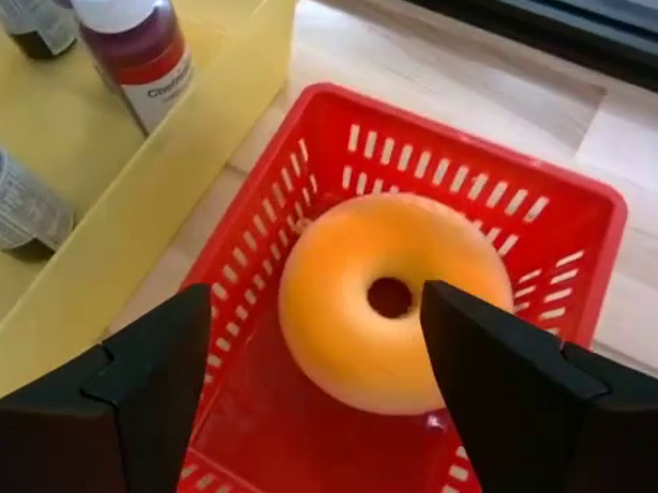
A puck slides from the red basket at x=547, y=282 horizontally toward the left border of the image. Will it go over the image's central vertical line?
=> yes
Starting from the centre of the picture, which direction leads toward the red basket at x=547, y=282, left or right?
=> right
